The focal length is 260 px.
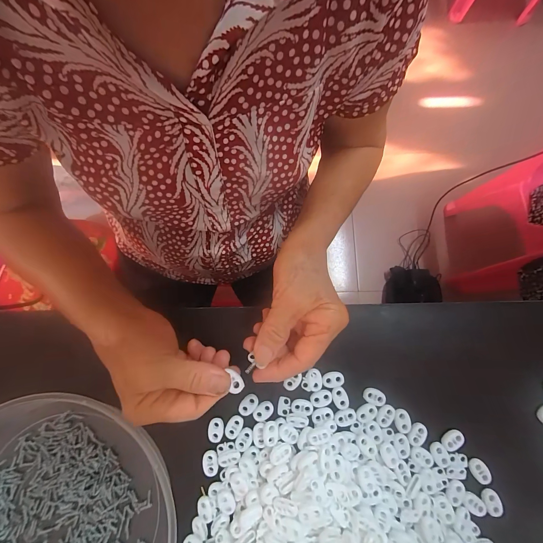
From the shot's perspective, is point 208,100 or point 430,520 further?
point 430,520

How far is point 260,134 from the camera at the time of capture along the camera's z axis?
22.4 centimetres

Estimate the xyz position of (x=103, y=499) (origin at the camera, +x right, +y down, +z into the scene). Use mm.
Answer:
(-165, 224, 256)

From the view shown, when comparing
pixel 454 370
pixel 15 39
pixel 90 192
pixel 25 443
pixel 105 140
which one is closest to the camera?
pixel 15 39

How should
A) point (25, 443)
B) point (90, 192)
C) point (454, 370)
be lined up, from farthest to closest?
1. point (454, 370)
2. point (25, 443)
3. point (90, 192)

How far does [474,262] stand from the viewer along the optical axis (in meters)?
0.972

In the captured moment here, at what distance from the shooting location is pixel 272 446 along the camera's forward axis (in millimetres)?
256

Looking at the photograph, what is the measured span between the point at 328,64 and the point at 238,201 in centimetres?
14.2

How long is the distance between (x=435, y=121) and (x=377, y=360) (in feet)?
6.613

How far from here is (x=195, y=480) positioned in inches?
10.33

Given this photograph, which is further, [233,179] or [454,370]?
[454,370]

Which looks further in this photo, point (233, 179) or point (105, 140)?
point (233, 179)

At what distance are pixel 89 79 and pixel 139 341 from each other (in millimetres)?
180

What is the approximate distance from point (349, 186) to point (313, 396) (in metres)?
0.230

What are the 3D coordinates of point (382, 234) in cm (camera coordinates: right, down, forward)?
(49.4, -16.3, 116.0)

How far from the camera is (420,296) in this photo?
38.71 inches

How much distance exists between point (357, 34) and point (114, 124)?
0.189 meters

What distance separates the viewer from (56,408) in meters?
0.269

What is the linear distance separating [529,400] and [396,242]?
916 mm

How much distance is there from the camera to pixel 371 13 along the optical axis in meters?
0.180

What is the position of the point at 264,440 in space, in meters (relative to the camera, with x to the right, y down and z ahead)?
(-0.007, 0.167, 0.258)

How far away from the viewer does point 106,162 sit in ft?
0.739

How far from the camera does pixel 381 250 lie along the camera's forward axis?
1.127 metres
